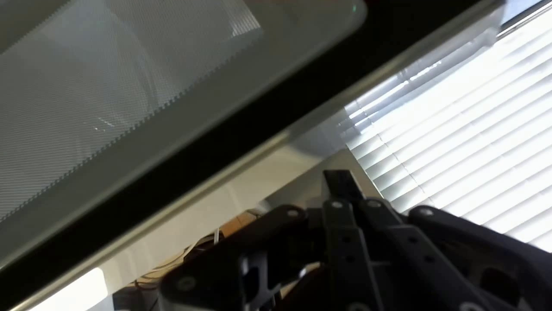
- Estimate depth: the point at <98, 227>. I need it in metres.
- 0.144 m.
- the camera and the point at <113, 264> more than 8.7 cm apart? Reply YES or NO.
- YES.
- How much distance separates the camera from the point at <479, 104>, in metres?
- 0.945 m.
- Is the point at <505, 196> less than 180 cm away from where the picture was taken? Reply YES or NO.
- YES.
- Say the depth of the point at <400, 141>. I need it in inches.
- 39.7 in.
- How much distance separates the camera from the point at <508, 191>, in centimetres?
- 88.8 cm.
